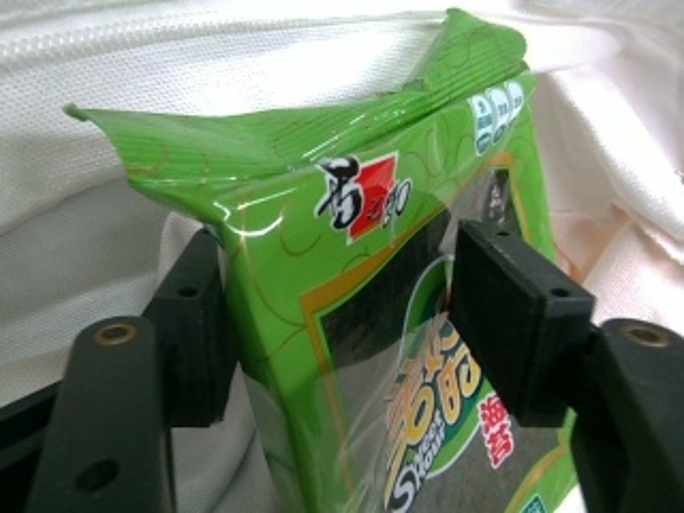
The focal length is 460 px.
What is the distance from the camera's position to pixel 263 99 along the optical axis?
0.101 meters

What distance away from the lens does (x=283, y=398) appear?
7.2cm

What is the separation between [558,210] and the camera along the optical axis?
0.186 metres

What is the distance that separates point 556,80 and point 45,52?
14.5 centimetres

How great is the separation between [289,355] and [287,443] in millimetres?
15

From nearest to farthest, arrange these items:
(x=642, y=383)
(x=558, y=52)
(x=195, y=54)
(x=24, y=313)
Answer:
(x=642, y=383), (x=195, y=54), (x=24, y=313), (x=558, y=52)

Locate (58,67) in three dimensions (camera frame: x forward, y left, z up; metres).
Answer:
(0.067, 0.042, 0.028)

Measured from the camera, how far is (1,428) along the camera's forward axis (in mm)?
58

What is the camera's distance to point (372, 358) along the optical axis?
0.082m

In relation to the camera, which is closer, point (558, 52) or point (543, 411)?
point (543, 411)

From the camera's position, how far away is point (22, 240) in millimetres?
106

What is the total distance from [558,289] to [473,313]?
0.060 ft

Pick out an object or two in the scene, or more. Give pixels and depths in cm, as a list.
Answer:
- green packet (381,278): 8.1 cm

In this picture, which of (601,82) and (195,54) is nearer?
(195,54)

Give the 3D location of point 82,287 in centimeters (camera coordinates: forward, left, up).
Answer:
(11.4, 6.6, -0.8)

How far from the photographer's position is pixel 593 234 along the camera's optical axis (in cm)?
17.8

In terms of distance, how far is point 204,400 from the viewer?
71 millimetres

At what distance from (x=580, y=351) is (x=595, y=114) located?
0.360ft
